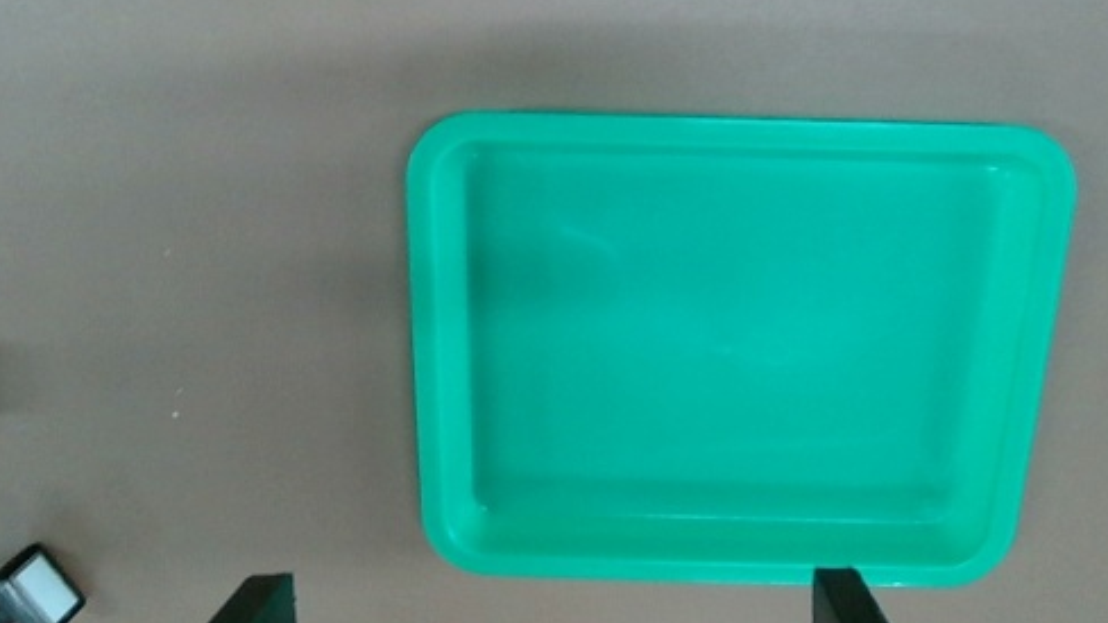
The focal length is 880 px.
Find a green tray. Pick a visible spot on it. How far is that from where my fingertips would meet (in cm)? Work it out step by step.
Where the fingertips would meet: pixel (554, 585), depth: about 16.4 cm
Green tray: pixel (726, 347), depth: about 48.7 cm
Ahead = object depth - fingertip depth = 48.7 - 16.4 = 32.3 cm
Right of the fingertips: about 7.4 cm
Down from the fingertips: about -1.5 cm
Straight-line distance = sqrt(ahead^2 + right^2 + down^2) = sqrt(32.3^2 + 7.4^2 + (-1.5)^2) = 33.2 cm
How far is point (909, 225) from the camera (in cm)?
46.4
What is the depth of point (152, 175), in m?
0.464
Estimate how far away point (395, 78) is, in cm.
44.7
